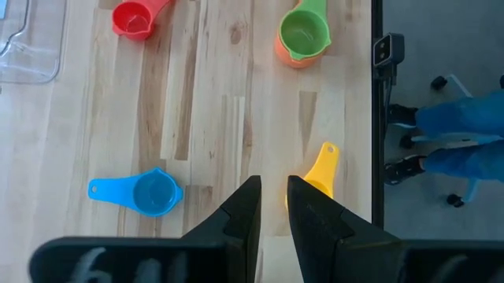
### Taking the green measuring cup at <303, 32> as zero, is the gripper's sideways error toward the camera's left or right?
Left

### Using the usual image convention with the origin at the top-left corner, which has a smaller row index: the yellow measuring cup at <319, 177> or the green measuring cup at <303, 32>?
The green measuring cup

